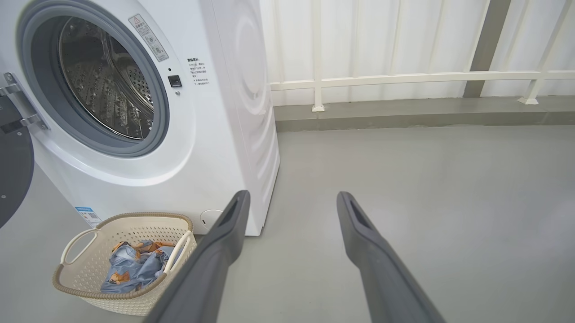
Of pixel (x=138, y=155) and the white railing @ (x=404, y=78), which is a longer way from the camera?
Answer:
white railing @ (x=404, y=78)
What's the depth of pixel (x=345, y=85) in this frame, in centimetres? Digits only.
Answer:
105
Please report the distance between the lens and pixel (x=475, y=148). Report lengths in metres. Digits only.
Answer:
0.82
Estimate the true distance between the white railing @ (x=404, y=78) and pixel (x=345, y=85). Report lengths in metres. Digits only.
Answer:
0.27
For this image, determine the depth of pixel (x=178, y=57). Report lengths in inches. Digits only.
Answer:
14
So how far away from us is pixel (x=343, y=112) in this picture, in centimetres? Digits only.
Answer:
108
